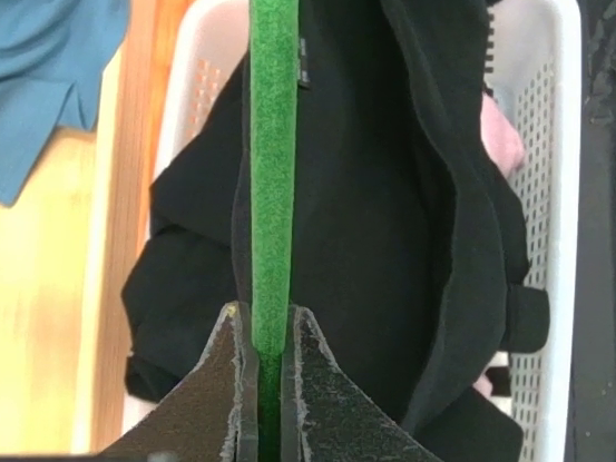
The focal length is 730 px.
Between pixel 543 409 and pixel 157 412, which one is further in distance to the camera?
pixel 543 409

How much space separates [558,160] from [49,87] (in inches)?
16.27

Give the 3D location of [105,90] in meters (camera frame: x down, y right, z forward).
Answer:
(-0.114, -0.165, 0.580)

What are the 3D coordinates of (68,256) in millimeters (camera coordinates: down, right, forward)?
(22, -205, 610)

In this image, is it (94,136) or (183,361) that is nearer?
(183,361)

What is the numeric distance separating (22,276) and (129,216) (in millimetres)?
119

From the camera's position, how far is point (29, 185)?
0.635 metres

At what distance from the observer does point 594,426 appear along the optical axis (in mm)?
487

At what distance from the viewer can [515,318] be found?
39.9cm

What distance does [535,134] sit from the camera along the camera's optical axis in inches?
18.99

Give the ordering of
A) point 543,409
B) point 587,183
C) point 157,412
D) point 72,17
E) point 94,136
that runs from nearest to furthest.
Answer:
1. point 157,412
2. point 543,409
3. point 587,183
4. point 72,17
5. point 94,136

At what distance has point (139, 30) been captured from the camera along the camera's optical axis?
0.615 meters

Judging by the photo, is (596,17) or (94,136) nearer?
(596,17)

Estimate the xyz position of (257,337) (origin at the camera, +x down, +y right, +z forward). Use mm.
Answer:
(18, -8, 118)

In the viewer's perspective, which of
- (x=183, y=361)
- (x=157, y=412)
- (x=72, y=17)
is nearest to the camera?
(x=157, y=412)

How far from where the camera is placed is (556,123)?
0.442 meters

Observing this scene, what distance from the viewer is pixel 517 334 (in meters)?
0.397

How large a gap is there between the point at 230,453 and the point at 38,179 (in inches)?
23.89

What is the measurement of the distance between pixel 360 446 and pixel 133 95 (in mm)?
559

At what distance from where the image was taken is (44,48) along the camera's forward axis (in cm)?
58.8

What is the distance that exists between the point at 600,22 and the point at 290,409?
526mm

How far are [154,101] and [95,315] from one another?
19.8 centimetres

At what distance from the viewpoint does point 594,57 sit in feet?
1.758
